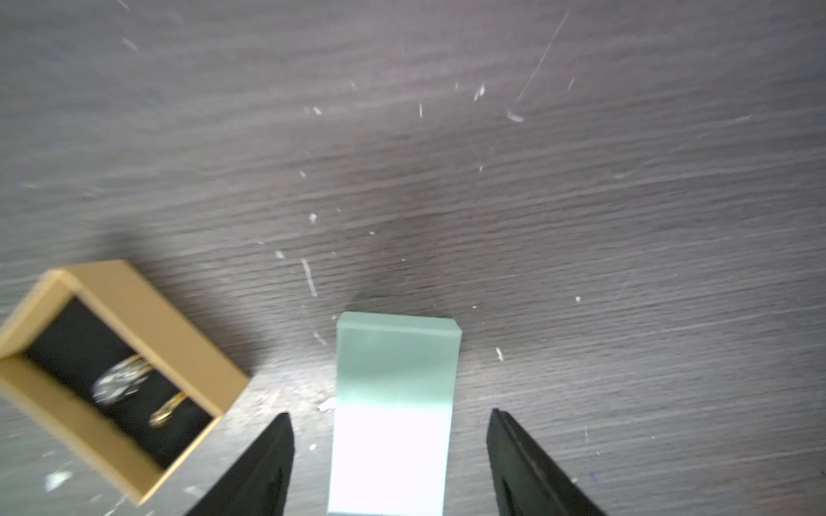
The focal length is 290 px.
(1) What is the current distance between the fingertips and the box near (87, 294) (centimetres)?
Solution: Distance is 12.3 centimetres.
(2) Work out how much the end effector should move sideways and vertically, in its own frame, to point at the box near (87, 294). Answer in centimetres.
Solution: To center the box near (87, 294) on the tool axis, the gripper moves 11.6 centimetres left and 3.0 centimetres up.
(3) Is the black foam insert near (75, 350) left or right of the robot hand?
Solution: Going by the photo, left.
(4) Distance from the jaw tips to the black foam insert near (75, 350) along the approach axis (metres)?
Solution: The black foam insert near (75, 350) is 0.032 metres ahead.
